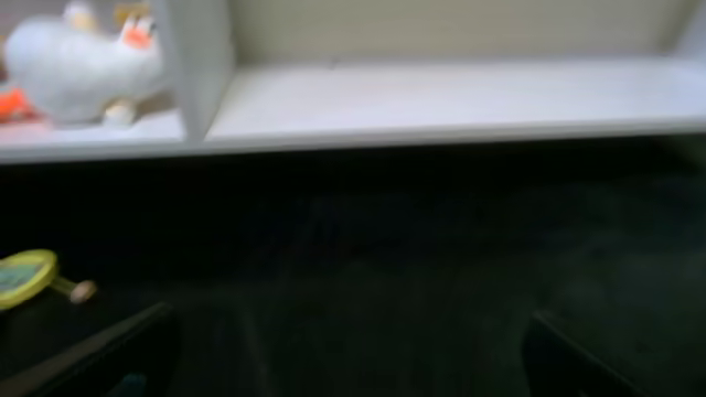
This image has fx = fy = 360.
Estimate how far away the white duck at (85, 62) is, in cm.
26.6
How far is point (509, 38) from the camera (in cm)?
42.7
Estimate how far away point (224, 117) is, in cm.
29.9
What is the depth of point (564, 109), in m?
0.310
